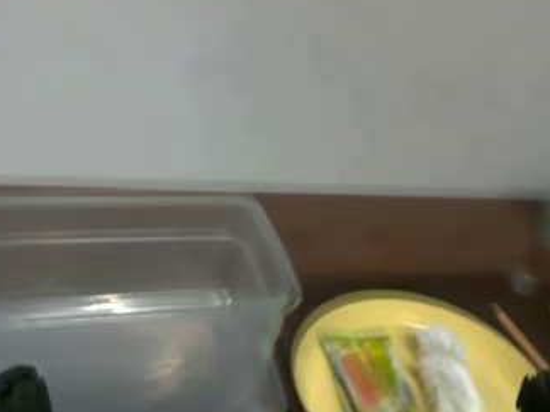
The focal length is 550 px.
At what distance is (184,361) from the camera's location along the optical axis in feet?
1.228

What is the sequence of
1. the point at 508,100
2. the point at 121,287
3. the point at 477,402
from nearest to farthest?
the point at 477,402
the point at 121,287
the point at 508,100

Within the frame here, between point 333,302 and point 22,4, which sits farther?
point 22,4

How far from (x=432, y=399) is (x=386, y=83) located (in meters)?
0.362

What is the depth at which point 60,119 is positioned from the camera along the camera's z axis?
0.565 meters

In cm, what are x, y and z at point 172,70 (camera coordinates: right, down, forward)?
(-10.4, -13.8, 56.3)

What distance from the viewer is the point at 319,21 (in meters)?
0.568

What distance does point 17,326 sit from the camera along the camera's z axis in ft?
1.314

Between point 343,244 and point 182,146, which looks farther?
point 182,146

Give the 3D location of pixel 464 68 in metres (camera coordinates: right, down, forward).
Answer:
(0.217, -0.158, 0.627)

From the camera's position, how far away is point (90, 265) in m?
0.402

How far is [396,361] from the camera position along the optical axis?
412mm

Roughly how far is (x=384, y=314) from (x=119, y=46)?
356 mm

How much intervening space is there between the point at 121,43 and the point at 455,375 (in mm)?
422

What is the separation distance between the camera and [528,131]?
68.8 centimetres

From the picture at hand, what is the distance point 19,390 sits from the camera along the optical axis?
88 millimetres

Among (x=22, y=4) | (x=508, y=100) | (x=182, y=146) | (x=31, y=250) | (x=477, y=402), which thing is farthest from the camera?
(x=508, y=100)

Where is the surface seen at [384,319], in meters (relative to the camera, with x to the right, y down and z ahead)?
(0.090, 0.093, 0.452)

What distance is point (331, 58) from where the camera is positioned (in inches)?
23.22

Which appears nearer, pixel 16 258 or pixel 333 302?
pixel 16 258

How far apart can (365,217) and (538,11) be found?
303 millimetres

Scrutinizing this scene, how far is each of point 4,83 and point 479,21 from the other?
0.500 metres

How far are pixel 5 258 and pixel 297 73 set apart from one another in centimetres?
34.5
